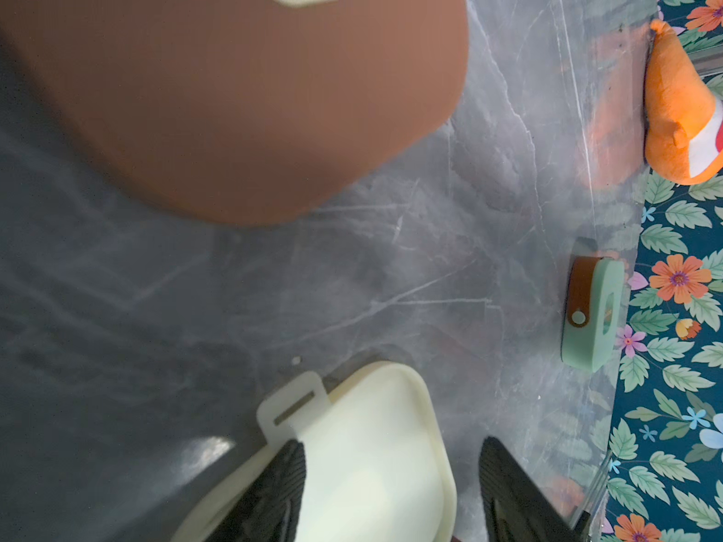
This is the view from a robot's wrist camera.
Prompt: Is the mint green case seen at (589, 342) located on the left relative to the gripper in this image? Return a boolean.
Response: false

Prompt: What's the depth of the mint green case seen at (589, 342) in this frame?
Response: about 11.6 inches

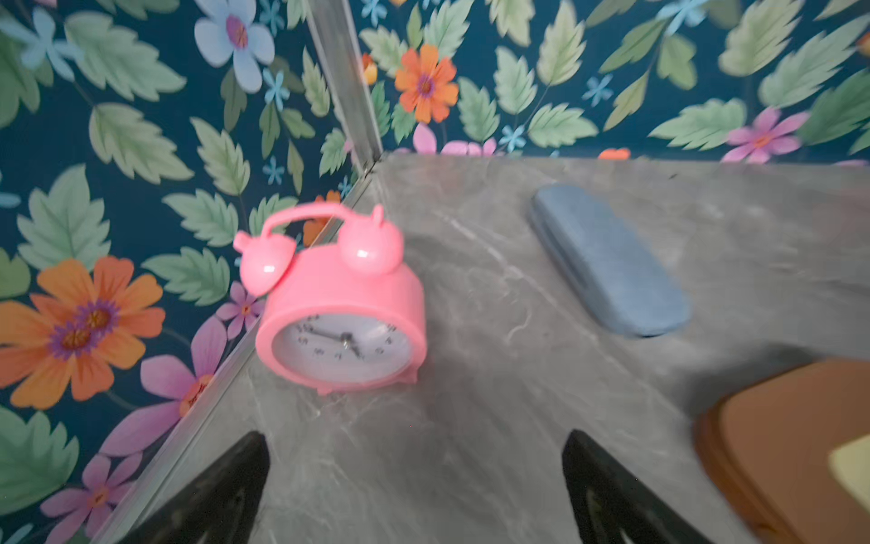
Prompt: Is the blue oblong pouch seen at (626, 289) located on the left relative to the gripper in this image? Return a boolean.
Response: false

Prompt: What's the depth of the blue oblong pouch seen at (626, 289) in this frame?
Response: about 8.4 inches

